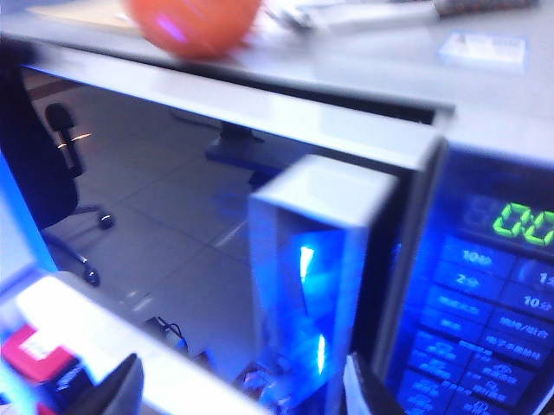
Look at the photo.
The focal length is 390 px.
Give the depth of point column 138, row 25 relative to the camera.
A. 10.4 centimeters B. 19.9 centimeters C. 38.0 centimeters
B
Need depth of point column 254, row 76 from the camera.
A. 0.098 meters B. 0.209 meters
B
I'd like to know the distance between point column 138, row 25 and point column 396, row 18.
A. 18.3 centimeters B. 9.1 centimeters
A
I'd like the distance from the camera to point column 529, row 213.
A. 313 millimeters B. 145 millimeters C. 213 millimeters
B
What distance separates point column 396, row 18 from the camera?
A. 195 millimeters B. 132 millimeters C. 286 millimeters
C
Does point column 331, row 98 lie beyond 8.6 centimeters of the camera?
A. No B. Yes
B
